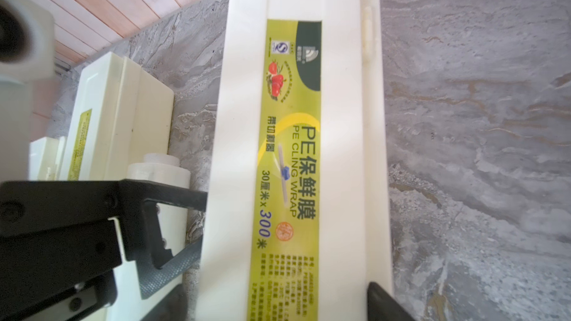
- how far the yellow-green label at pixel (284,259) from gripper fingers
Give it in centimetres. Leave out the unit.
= 1.6
